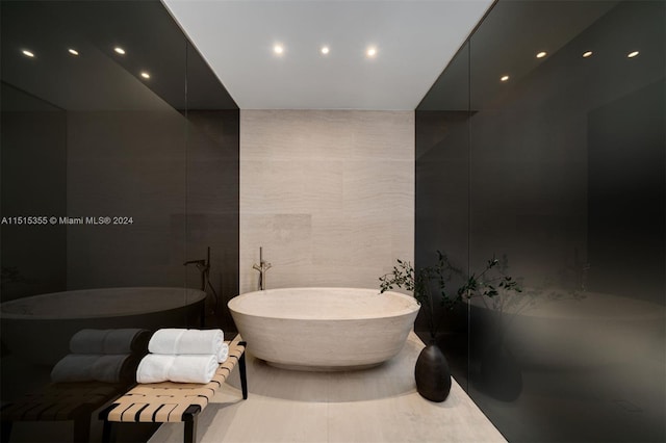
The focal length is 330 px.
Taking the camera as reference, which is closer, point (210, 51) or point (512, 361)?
point (512, 361)

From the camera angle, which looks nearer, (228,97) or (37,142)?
(37,142)

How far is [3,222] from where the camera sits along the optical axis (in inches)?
40.8

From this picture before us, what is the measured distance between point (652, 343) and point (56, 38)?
234 cm

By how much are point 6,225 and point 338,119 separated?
3.13 m

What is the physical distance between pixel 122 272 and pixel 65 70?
907 millimetres

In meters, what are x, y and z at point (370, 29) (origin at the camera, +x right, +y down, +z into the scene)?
(0.26, -1.34, 2.27)

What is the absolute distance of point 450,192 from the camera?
2676 mm

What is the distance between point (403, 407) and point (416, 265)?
1.69 meters

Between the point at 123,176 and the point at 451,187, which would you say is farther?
the point at 451,187

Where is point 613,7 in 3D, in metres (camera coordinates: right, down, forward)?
(1.03, -0.79, 1.20)

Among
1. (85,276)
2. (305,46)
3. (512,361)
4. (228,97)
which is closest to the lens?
(85,276)

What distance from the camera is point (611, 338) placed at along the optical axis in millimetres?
1189

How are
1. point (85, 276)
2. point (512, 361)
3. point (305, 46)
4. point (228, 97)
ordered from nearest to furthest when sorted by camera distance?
point (85, 276), point (512, 361), point (305, 46), point (228, 97)

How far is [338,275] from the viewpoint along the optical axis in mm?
3705

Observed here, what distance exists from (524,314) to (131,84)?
234 centimetres

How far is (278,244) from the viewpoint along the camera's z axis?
3703 millimetres

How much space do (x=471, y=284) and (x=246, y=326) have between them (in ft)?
5.55

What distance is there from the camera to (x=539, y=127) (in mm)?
1561

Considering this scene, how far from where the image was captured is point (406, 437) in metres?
1.87

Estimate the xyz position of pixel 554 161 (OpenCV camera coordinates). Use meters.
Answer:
(1.00, -0.27, 1.47)

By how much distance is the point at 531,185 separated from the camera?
1.62 metres

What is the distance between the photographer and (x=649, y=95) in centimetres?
107
